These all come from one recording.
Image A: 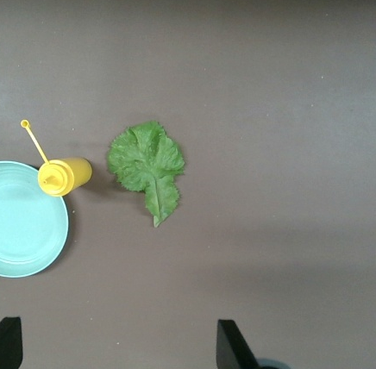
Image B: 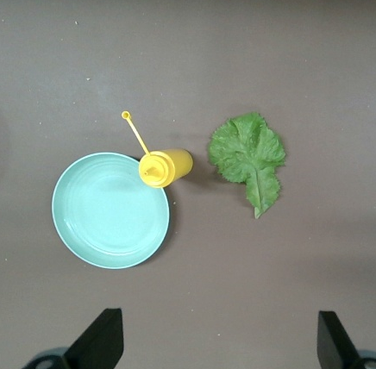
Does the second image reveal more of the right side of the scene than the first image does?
no

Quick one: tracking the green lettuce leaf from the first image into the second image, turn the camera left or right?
right

